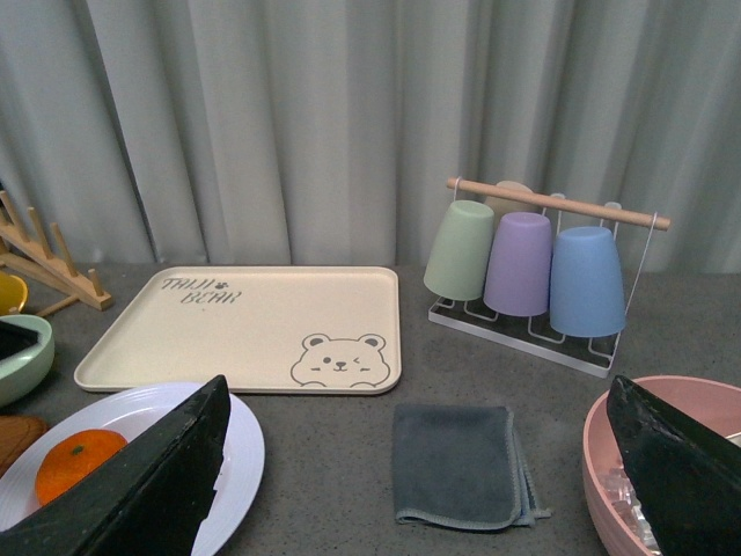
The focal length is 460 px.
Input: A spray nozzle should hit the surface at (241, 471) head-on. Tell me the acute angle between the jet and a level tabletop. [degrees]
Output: 79
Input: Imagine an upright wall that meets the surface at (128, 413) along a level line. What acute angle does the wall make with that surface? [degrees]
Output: 65
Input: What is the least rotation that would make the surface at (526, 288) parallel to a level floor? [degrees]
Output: 80
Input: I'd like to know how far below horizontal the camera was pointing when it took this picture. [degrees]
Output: 30
